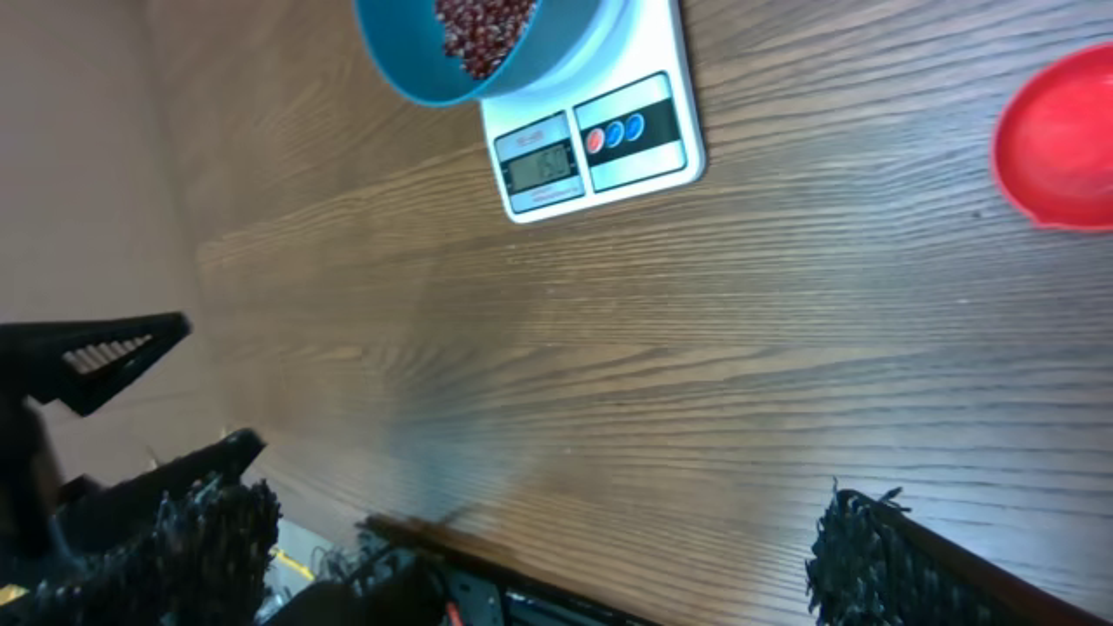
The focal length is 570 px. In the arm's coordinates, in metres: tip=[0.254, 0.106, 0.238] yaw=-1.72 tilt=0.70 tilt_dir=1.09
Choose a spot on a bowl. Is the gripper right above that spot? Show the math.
Bowl: pixel (1053, 138)
Where the gripper would land: (860, 299)
Gap right in the picture ≈ 0.063 m
Gap up in the picture ≈ 0.074 m
Picture right, in the arm's axes = (cos(yaw), sin(yaw)) = (cos(-1.72), sin(-1.72)) = (-0.149, -0.989)
Picture up, in the arm's axes = (-sin(yaw), cos(yaw)) = (0.989, -0.149)
Move = gap right · picture right + gap up · picture up = 0.063 · (-0.149, -0.989) + 0.074 · (0.989, -0.149) = (0.064, -0.073) m
Target = tip + move = (0.254, 0.106) + (0.064, -0.073) = (0.318, 0.033) m
Length of the move = √(0.064² + (-0.073)²) = 0.097 m
Lined up (within 0.02 m)? 0.097 ≥ 0.02, so no
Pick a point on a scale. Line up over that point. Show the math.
Scale: pixel (593, 131)
Where the gripper would land: (860, 299)
Gap right in the picture ≈ -0.155 m
Gap up in the picture ≈ 0.088 m
Picture right, in the arm's axes = (cos(yaw), sin(yaw)) = (cos(-1.72), sin(-1.72)) = (-0.149, -0.989)
Picture up, in the arm's axes = (-sin(yaw), cos(yaw)) = (0.989, -0.149)
Move = gap right · picture right + gap up · picture up = -0.155 · (-0.149, -0.989) + 0.088 · (0.989, -0.149) = (0.110, 0.140) m
Target = tip + move = (0.254, 0.106) + (0.110, 0.140) = (0.364, 0.246) m
Length of the move = √(0.110² + 0.140²) = 0.178 m
Lined up to begin with (within 0.02 m)? 0.178 ≥ 0.02, so no
